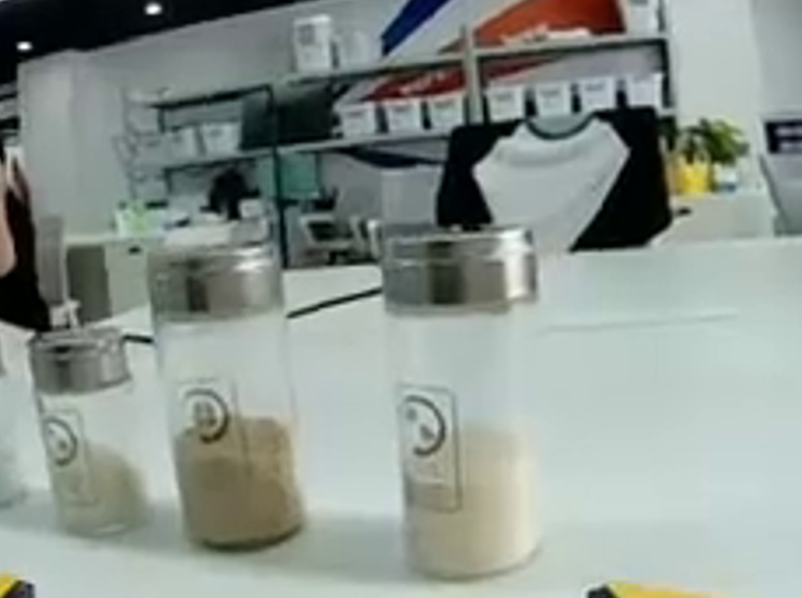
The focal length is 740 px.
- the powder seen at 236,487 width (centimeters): 5
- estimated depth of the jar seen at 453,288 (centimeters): 24
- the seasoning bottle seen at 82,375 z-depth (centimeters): 31
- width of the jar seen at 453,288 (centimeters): 4
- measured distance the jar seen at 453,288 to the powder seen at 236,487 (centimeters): 12
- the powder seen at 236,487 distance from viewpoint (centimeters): 28
